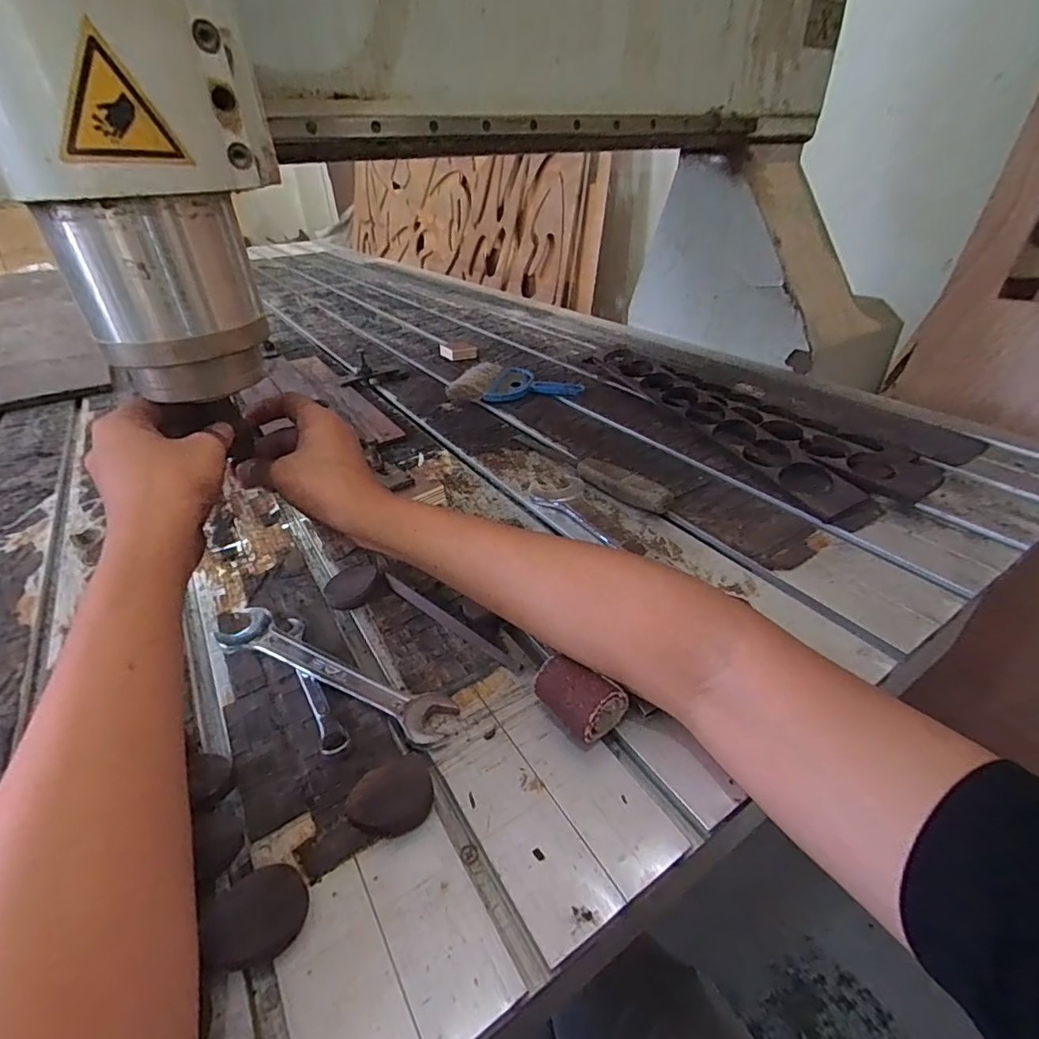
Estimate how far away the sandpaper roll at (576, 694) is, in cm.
31.5
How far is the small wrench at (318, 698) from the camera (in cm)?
34.6
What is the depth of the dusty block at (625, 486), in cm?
52.6
